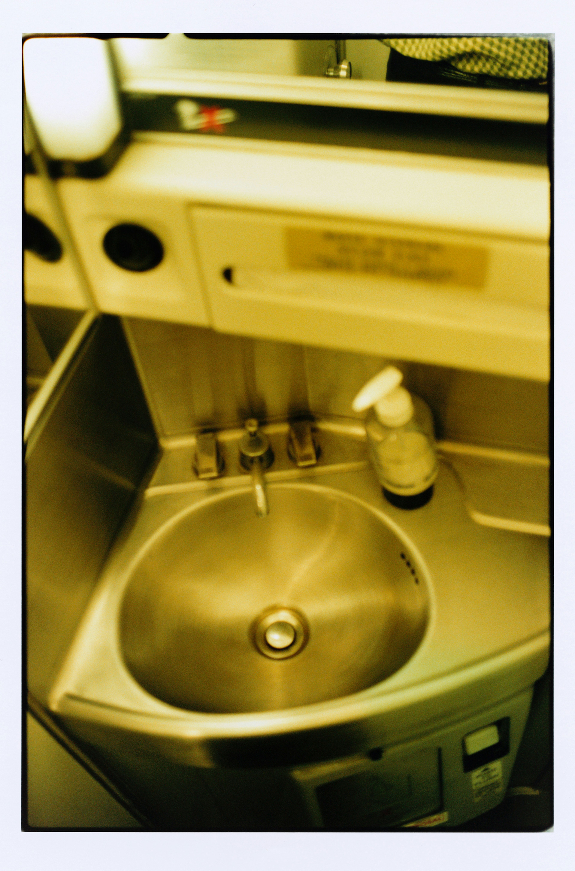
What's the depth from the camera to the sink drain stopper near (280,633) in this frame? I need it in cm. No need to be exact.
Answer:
75 cm.
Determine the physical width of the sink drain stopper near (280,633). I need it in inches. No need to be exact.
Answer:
2 in.
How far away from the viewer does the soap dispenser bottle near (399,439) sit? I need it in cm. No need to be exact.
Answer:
70 cm.
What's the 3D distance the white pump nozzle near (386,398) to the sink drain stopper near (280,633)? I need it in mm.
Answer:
303 mm.
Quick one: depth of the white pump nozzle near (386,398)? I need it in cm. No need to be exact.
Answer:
63 cm.
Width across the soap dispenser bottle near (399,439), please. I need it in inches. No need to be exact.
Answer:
3 in.
